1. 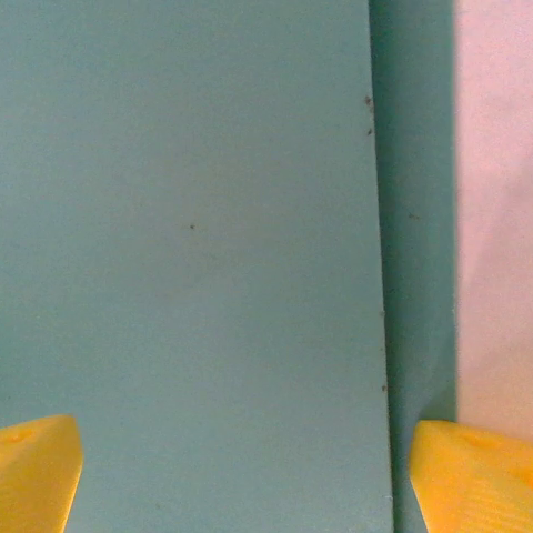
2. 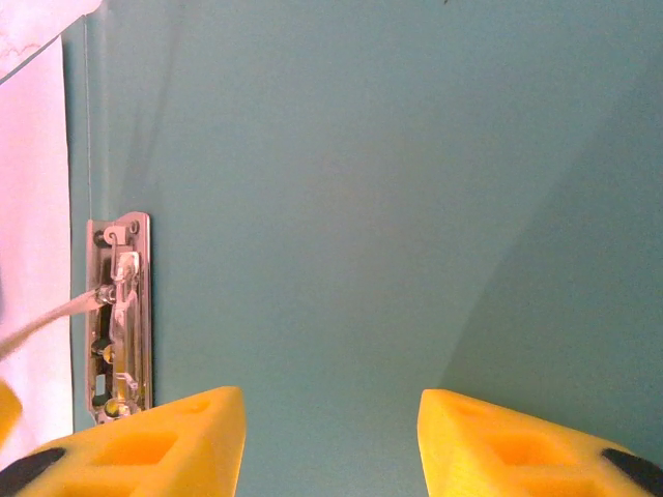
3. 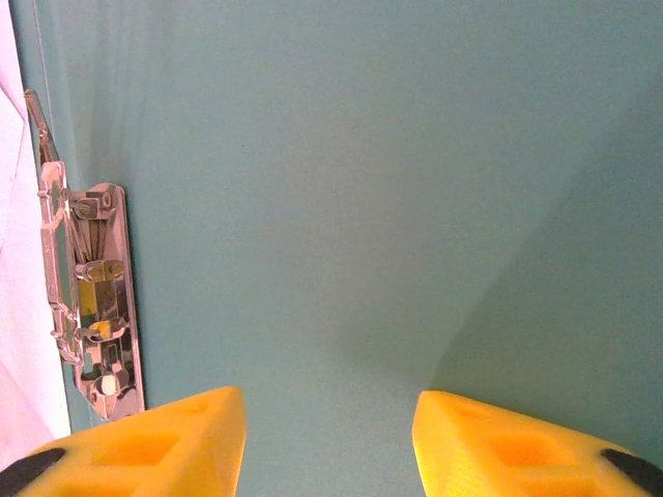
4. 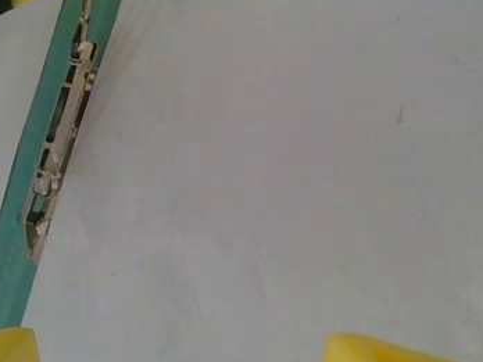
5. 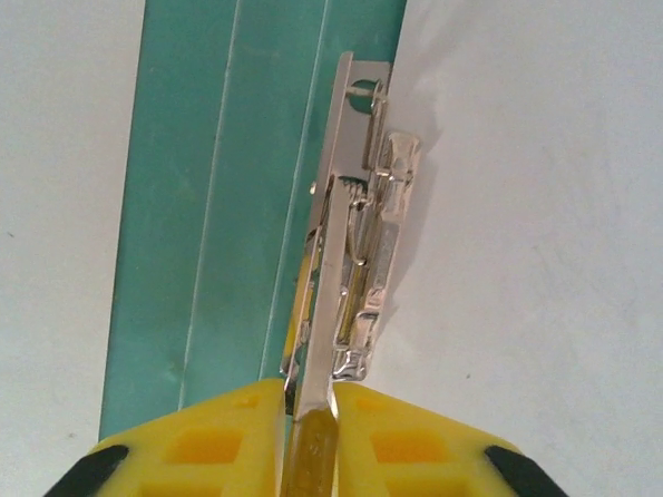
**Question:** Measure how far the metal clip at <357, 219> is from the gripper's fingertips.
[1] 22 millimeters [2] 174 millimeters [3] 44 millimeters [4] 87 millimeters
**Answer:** 3

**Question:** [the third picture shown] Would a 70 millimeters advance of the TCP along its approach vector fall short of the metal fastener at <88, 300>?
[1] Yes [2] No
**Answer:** 2

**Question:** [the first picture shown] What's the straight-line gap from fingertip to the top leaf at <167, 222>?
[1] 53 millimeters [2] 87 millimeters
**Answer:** 1

